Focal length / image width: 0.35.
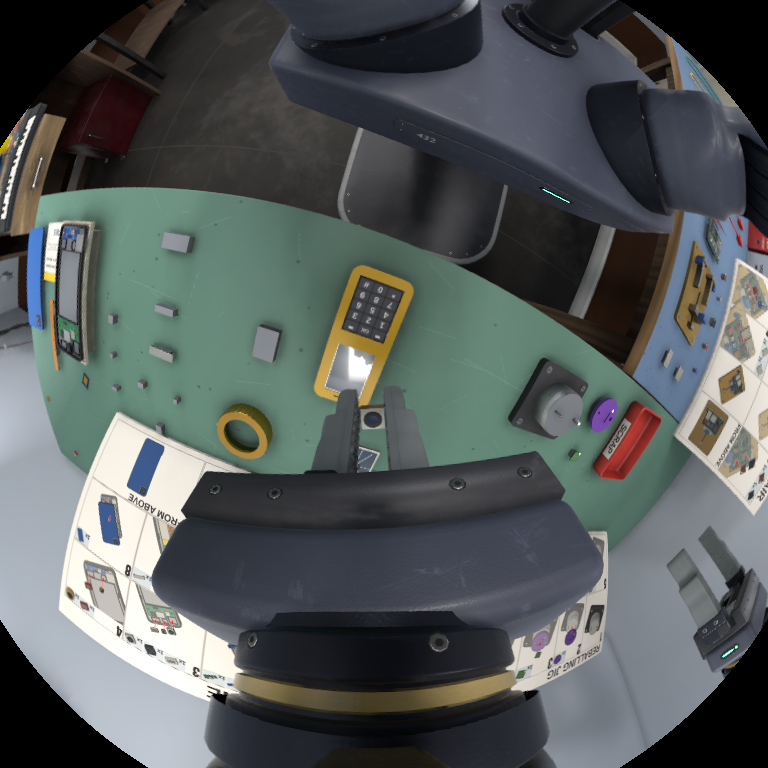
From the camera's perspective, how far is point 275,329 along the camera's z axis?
21.0cm

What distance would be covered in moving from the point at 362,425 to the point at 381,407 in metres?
0.017

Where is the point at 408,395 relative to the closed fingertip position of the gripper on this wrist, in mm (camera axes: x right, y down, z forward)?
(30, -1, 81)

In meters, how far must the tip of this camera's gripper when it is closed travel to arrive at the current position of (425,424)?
0.110

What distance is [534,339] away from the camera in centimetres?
22.6

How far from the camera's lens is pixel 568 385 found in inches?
9.34

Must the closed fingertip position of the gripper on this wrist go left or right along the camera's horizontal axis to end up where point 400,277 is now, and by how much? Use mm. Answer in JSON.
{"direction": "right", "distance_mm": 20}

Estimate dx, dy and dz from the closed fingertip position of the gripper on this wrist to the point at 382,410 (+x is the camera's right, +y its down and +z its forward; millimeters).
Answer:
(7, 5, 0)

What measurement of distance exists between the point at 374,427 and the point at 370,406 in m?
0.014

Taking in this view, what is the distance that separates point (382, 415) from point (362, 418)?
0.041 ft

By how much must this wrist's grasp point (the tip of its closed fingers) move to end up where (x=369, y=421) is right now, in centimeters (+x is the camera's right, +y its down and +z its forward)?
(-0.1, 1.2, 0.2)

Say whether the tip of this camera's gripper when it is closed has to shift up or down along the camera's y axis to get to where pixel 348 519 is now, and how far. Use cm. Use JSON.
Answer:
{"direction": "down", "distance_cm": 2.2}

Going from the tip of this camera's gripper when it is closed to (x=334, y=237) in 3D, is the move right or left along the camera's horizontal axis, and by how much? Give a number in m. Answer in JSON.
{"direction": "left", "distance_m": 0.031}

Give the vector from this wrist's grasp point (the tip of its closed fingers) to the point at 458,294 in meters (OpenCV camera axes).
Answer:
(0.068, -0.084, 0.045)

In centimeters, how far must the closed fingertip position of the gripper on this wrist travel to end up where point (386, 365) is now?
7.4

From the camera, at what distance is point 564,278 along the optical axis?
0.962 metres

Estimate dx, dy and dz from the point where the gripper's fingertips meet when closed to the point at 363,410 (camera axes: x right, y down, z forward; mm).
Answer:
(-5, 5, -1)

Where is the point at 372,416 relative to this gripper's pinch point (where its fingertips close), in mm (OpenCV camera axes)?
(1, 9, 0)

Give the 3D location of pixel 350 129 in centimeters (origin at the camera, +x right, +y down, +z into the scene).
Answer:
(-12.6, -95.9, 69.8)

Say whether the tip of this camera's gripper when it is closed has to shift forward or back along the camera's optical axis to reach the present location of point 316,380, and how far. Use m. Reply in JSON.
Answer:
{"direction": "forward", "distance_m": 0.056}
